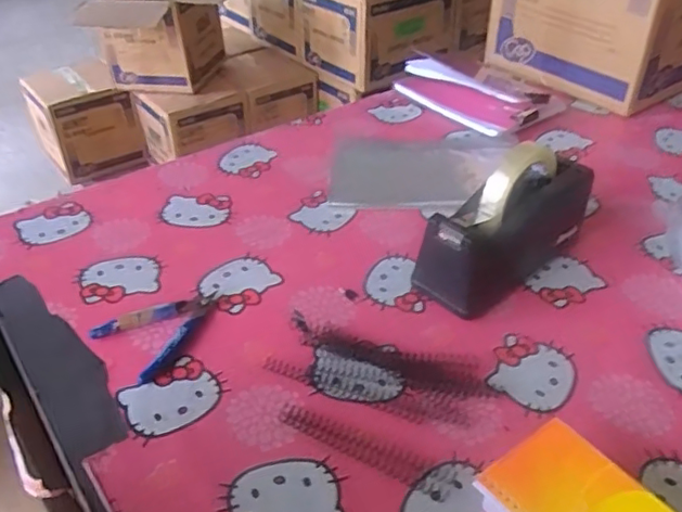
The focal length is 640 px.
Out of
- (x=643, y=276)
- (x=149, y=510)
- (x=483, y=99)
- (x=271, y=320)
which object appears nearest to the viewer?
(x=149, y=510)

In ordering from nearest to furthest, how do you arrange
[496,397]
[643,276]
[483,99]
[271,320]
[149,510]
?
1. [149,510]
2. [496,397]
3. [271,320]
4. [643,276]
5. [483,99]

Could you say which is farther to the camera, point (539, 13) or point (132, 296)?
point (539, 13)

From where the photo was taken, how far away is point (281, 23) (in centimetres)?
255.9

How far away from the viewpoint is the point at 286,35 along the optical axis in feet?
8.40

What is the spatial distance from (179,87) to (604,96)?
158.0 centimetres

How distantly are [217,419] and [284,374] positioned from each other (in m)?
0.07

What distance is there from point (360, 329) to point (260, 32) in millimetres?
2234

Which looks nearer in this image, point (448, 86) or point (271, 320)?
point (271, 320)

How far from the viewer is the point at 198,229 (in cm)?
76.0

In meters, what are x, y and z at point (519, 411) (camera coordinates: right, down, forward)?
(0.150, 0.131, 0.540)

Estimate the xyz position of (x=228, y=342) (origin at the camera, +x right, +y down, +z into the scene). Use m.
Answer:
(-0.105, 0.080, 0.601)

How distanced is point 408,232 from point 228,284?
21.4 centimetres

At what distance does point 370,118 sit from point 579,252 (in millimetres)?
423

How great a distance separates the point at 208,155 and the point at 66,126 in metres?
1.62

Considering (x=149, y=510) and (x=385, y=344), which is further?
(x=385, y=344)

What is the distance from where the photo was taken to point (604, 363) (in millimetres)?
582

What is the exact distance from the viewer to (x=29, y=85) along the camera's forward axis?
7.602 feet

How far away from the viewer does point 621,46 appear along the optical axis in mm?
957

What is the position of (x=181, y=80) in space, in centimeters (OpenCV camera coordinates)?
(-53.5, -58.8, 216.4)

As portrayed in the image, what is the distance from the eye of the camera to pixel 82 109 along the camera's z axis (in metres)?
2.26

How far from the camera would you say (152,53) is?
2.14 metres

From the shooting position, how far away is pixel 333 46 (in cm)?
229.0
